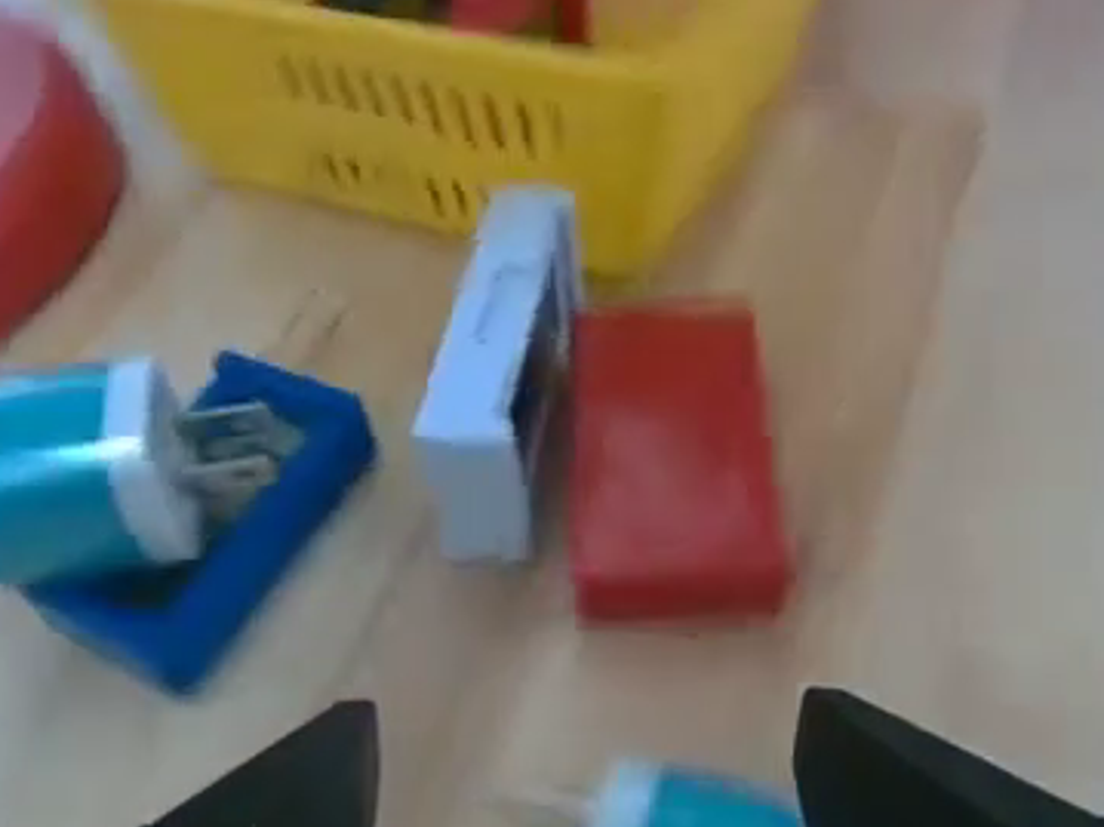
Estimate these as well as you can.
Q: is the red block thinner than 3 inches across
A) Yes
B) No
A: A) Yes
